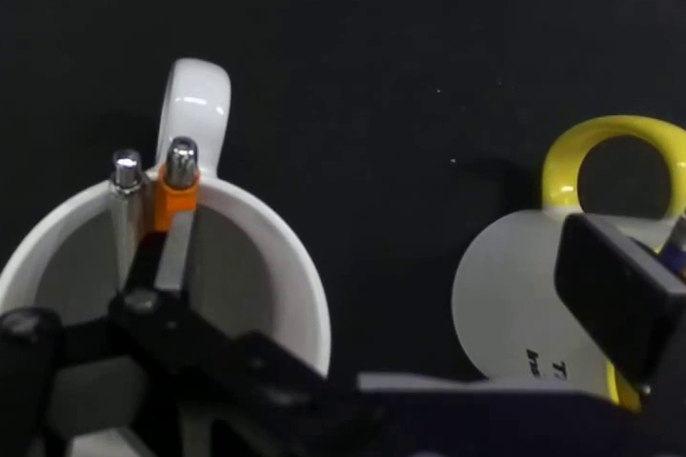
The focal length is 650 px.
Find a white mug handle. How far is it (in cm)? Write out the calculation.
Location: (194, 116)
Edges: (162, 109), (227, 122)
Span in the image = sqrt((227 - 162)^2 + (122 - 109)^2) = 66 px
True span: about 1.9 cm
Depth = focal length * true span / span in the image = 650 * 1.9 / 66 = 18.7 cm
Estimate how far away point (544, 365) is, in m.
0.223
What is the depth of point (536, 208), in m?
0.295
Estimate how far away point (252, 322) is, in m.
0.206
